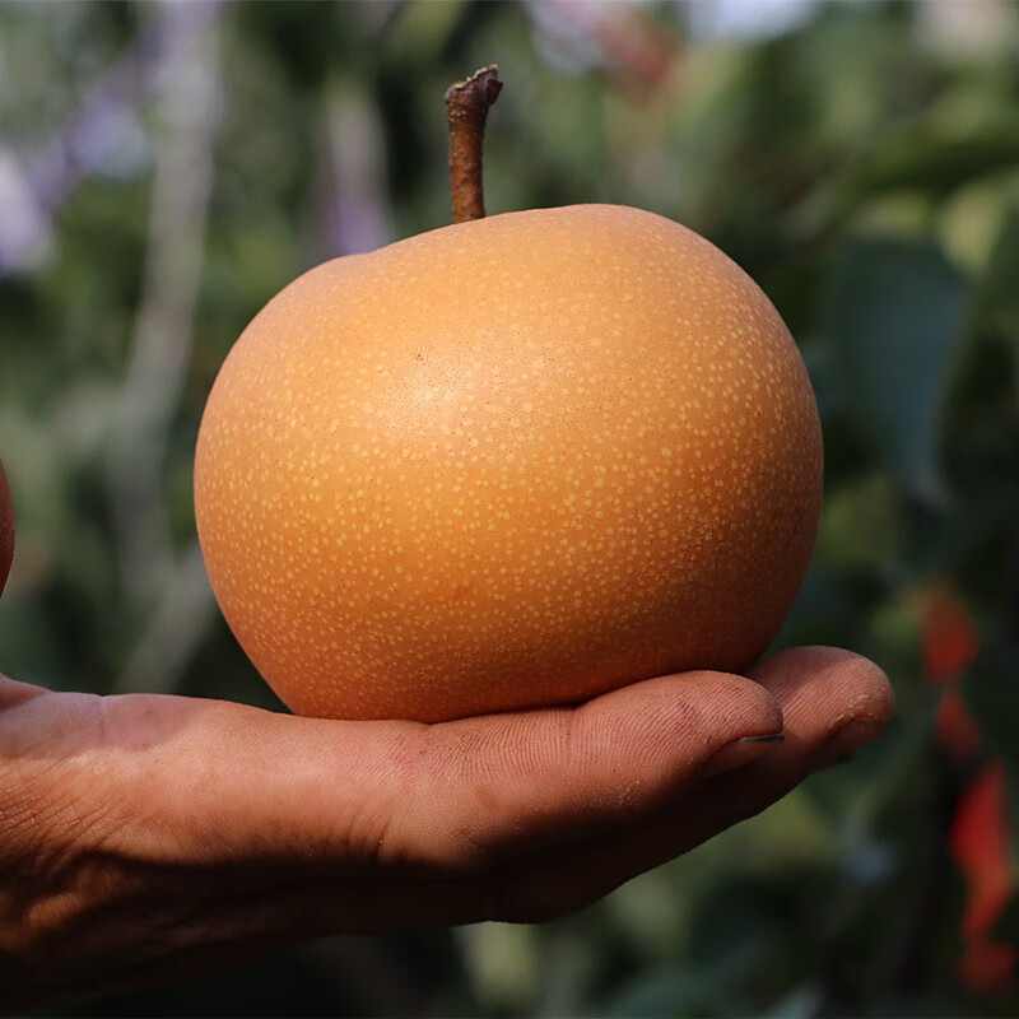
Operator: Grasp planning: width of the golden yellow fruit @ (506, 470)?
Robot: about 0.090 m
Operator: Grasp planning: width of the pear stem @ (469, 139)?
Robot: about 0.005 m
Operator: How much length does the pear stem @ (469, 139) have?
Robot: about 0.024 m
